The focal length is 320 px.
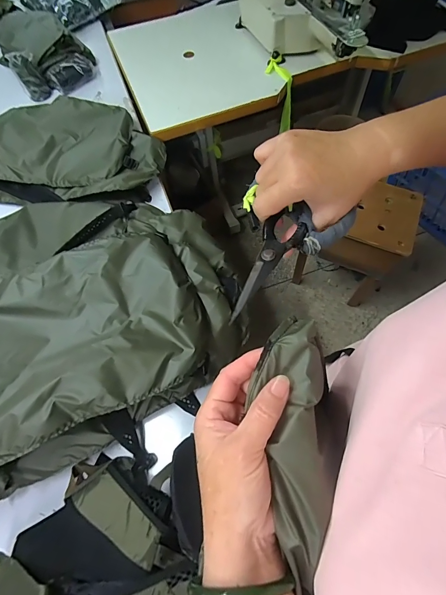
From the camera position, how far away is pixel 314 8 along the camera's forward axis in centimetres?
80.2

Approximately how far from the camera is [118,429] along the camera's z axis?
559 millimetres

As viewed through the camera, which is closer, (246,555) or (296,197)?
(246,555)

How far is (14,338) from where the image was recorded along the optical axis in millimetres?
518

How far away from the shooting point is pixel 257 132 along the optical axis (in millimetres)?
1394

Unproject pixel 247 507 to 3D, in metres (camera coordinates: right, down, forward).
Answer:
(0.017, 0.133, 0.229)

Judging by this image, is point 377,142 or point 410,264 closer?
point 377,142

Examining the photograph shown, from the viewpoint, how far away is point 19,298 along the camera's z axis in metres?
0.524

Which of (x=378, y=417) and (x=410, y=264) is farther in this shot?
(x=410, y=264)

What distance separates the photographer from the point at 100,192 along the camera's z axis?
2.317 feet

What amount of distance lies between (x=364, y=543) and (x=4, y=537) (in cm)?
56.0

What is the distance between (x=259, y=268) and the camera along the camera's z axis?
26.5cm

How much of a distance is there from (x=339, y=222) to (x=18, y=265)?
596 mm

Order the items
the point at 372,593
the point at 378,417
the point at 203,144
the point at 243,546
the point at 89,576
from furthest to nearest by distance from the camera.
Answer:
the point at 203,144 > the point at 89,576 > the point at 378,417 > the point at 243,546 > the point at 372,593

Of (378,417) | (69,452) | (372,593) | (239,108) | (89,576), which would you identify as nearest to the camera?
(372,593)

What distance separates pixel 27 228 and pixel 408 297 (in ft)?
4.702

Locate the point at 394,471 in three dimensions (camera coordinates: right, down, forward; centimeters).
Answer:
(11.7, 11.5, 23.0)

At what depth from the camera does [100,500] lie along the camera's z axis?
0.500 metres

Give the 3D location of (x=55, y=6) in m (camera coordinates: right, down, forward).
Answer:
(-0.612, -1.070, 1.051)

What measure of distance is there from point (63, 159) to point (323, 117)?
4.031ft

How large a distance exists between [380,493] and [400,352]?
10.0 cm

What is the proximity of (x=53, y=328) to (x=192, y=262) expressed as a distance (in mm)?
256

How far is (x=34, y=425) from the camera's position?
467mm
